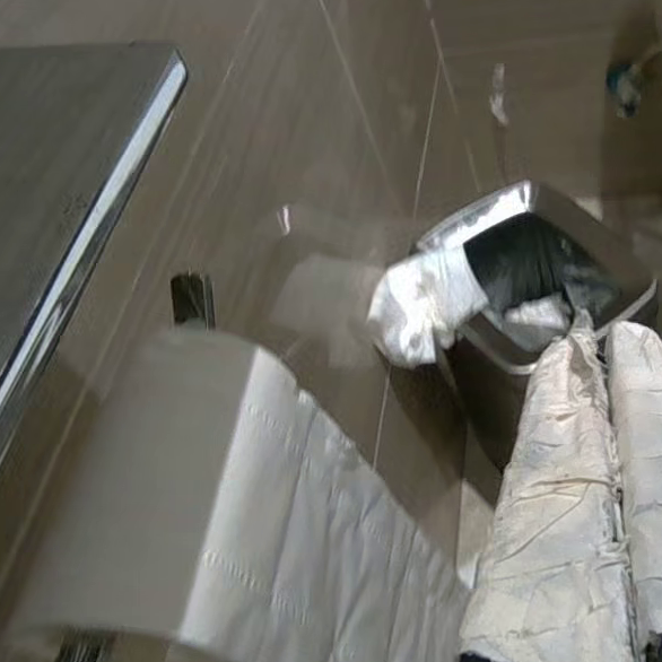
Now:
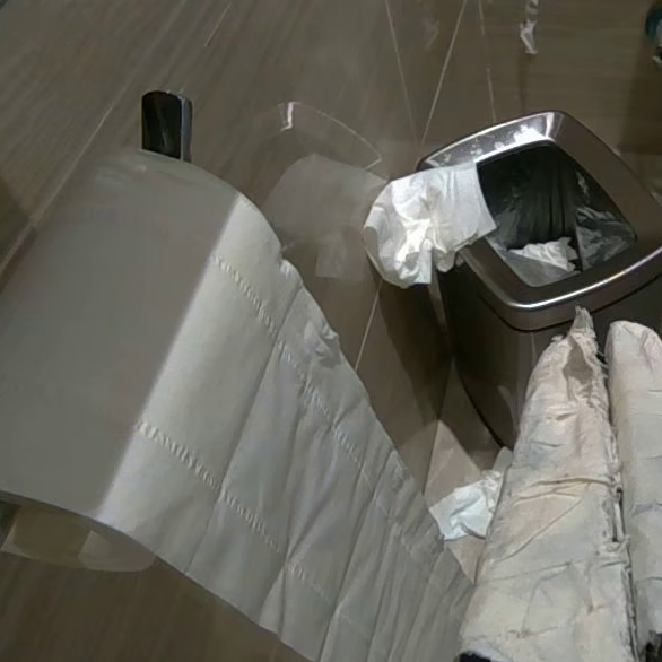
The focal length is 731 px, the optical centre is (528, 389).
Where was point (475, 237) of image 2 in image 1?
[471, 312]
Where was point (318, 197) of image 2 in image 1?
[321, 295]
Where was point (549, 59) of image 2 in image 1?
[521, 124]
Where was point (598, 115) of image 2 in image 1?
[575, 169]
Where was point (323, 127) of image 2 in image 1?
[319, 227]
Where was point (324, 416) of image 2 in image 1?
[352, 513]
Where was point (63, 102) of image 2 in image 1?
[101, 278]
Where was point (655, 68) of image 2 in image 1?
[621, 121]
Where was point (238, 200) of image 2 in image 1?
[257, 351]
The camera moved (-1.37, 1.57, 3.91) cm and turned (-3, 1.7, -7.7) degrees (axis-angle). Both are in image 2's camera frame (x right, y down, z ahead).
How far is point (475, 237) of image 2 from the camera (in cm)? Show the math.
Same point in image 1: (471, 312)
Lens distortion: small
Corrected for the turn = (471, 312) rotated by (3, -1.7, 7.7) degrees = (462, 264)
Disparity in y = 264 - 237 = 27 px
Pixels from centre = 264 - 389 = -125 px
Depth = (focal length · move down - pixels from centre · move ahead) / disparity = (731 · 1.57 - (-125) · 3.91) / 27 = (1147.67 - (-488.75)) / 27 = 1636.42 / 27 = 60.6 cm
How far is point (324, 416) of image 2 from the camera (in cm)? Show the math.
Same point in image 1: (352, 513)
Lens distortion: small
Corrected for the turn = (352, 513) rotated by (3, -1.7, 7.7) degrees = (318, 449)
Disparity in y = 449 - 416 = 33 px
Pixels from centre = 449 - 389 = 60 px
Depth = (focal length · move down - pixels from centre · move ahead) / disparity = (731 · 1.57 - 60 · 3.91) / 33 = (1147.67 - 234.6) / 33 = 913.07 / 33 = 27.7 cm
